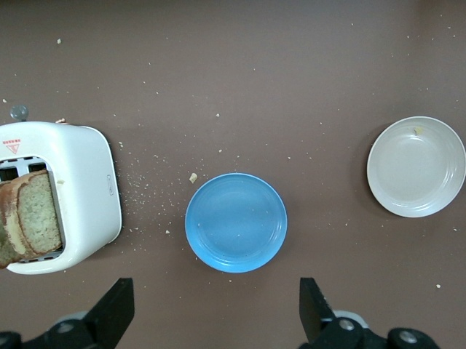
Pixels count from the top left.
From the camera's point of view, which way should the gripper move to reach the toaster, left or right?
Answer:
Left.
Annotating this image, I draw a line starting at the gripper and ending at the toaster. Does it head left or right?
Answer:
Left.
